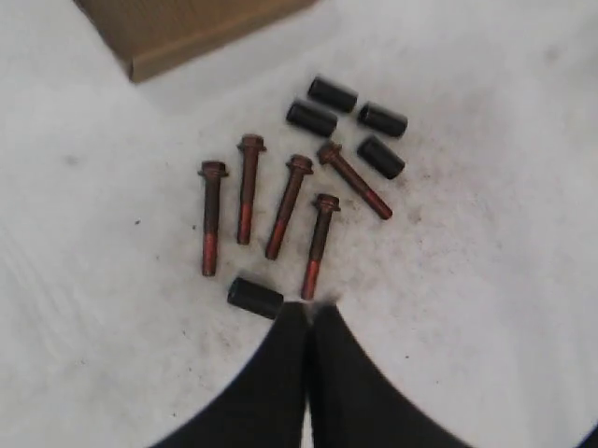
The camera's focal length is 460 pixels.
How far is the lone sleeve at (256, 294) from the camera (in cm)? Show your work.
Real span ≈ 1.8 cm
Opposite edges: (250, 311), (260, 284)
Apparent span = √((260 − 250)² + (311 − 284)²) = 29 px
Distance = focal length × real span / apparent span = 460 × 1.8 / 29 = 28.6 cm
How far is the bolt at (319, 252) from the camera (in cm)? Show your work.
Real span ≈ 7.3 cm
Opposite edges: (312, 298), (329, 195)
Apparent span = √((329 − 312)² + (298 − 195)²) = 104 px
Distance = focal length × real span / apparent span = 460 × 7.3 / 104 = 32.3 cm
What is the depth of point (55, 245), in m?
0.28
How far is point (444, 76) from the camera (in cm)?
38.4
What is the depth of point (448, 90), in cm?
38.3
